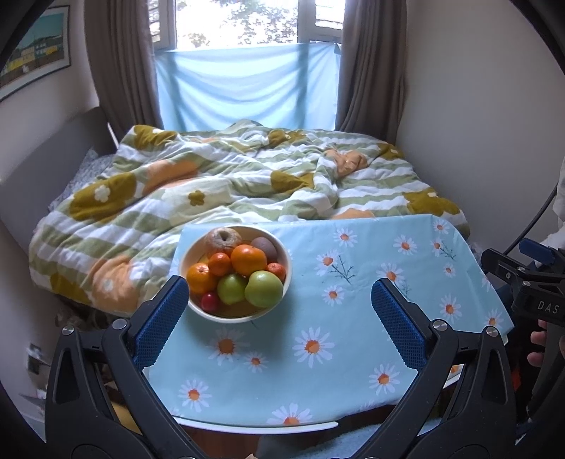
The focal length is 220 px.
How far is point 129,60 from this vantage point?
0.831 metres

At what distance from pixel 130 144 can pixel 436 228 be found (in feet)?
4.348

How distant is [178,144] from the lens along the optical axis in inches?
34.98

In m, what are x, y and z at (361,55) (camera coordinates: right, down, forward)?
(0.507, -1.017, 1.031)

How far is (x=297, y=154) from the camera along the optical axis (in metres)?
1.074

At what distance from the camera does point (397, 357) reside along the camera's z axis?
0.852 ft

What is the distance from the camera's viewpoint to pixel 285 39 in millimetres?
1127

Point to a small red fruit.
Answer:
[209,302]

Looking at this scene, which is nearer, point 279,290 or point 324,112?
point 279,290

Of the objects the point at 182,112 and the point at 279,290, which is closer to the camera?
the point at 279,290

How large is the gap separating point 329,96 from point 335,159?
2.560 ft

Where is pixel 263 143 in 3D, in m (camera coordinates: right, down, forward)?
(-0.095, -0.398, 1.144)

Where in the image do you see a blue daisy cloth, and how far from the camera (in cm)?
[318,353], 28.0 cm

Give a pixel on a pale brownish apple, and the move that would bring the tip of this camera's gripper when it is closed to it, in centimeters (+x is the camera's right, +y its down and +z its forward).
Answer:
(222, 239), offset (-10.2, 0.7, 24.0)

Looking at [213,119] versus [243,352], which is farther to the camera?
[213,119]

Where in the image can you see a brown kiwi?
(265, 246)

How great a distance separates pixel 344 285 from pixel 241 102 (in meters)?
1.435

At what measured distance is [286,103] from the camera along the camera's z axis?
1.424 metres

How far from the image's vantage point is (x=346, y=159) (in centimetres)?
101.8

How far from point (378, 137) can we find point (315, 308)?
1.494m

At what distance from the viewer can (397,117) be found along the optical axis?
1.247 meters
